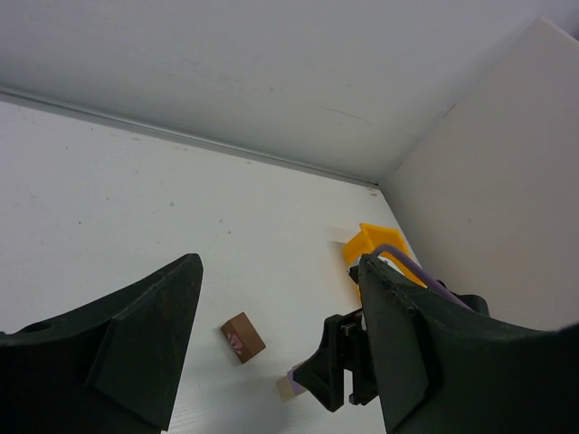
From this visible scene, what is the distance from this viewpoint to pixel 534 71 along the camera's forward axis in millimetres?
706

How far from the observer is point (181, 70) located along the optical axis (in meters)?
0.588

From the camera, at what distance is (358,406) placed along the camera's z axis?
1.703 ft

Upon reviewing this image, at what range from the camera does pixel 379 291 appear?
4.46 inches

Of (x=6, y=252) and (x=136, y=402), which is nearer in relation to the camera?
(x=136, y=402)

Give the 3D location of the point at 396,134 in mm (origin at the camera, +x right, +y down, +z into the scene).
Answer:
(260, -218, 876)

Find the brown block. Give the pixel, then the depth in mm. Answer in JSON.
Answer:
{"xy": [242, 338], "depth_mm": 457}

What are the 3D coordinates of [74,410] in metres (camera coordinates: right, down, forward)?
(-0.042, 0.036, 0.067)

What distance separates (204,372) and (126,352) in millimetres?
386

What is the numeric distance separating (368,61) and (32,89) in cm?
57.9

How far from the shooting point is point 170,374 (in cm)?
11.3

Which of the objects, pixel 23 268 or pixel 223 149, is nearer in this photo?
pixel 23 268

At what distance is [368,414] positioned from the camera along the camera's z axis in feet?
1.706

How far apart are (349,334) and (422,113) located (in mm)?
672

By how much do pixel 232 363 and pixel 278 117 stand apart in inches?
19.02

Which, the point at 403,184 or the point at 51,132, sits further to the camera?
the point at 403,184

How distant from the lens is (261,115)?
709 mm

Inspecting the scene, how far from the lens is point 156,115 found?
2.099 ft
